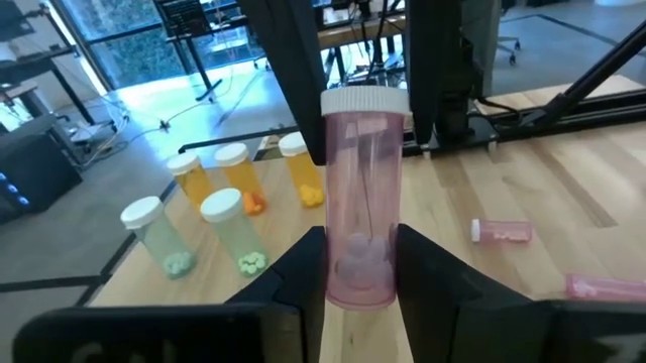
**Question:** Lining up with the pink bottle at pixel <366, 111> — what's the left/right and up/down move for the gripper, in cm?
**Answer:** Right by 0.0 centimetres, up by 4.4 centimetres

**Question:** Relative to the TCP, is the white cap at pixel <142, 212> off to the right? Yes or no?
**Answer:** No

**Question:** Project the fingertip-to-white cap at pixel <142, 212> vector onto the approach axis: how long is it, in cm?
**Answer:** Approx. 10.1 centimetres

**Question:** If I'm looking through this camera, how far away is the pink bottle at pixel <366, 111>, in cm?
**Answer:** Approx. 8.4 centimetres

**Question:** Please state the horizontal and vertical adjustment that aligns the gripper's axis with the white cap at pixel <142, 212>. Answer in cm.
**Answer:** Left by 13.3 centimetres, down by 3.6 centimetres

